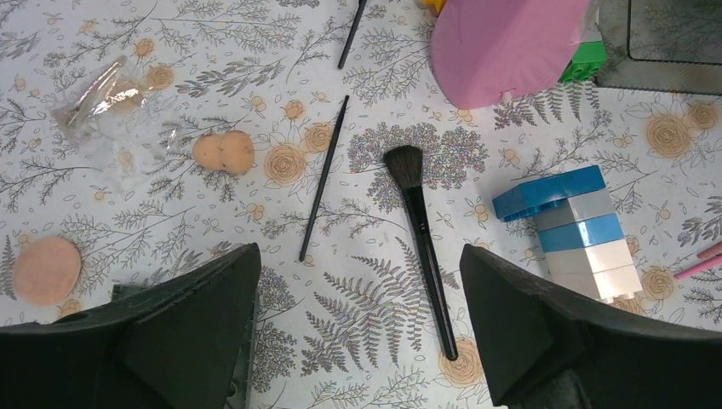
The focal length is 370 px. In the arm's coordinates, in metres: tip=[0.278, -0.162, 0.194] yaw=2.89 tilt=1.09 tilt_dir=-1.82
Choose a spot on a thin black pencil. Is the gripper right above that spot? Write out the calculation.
Thin black pencil: at (339, 119)
Going straight down, the gripper lands at: (361, 274)
Offset right in the picture ≈ -0.022 m
Offset up in the picture ≈ 0.146 m
Picture right, in the arm's axes = (cos(yaw), sin(yaw)) = (cos(2.89), sin(2.89)) = (-0.969, 0.249)
Picture up, in the arm's axes = (-sin(yaw), cos(yaw)) = (-0.249, -0.969)
Move = offset right · picture right + offset up · picture up = -0.022 · (-0.969, 0.249) + 0.146 · (-0.249, -0.969) = (-0.015, -0.147) m
New position = tip + move = (0.278, -0.162) + (-0.015, -0.147) = (0.263, -0.309) m
Length of the move = √((-0.015)² + (-0.147)²) = 0.148 m
Lined up (within 0.02 m)? 0.148 ≥ 0.02, so no
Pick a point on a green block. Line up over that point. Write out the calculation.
Green block: at (590, 55)
Going straight down, the gripper lands at: (361, 274)
Offset right in the picture ≈ 0.208 m
Offset up in the picture ≈ 0.193 m
Picture right, in the arm's axes = (cos(yaw), sin(yaw)) = (cos(2.89), sin(2.89)) = (-0.969, 0.249)
Picture up, in the arm's axes = (-sin(yaw), cos(yaw)) = (-0.249, -0.969)
Move = offset right · picture right + offset up · picture up = 0.208 · (-0.969, 0.249) + 0.193 · (-0.249, -0.969) = (-0.250, -0.135) m
New position = tip + move = (0.278, -0.162) + (-0.250, -0.135) = (0.028, -0.297) m
Length of the move = √((-0.250)² + (-0.135)²) = 0.284 m
Lined up to begin with (within 0.02 m)? 0.284 ≥ 0.02, so no
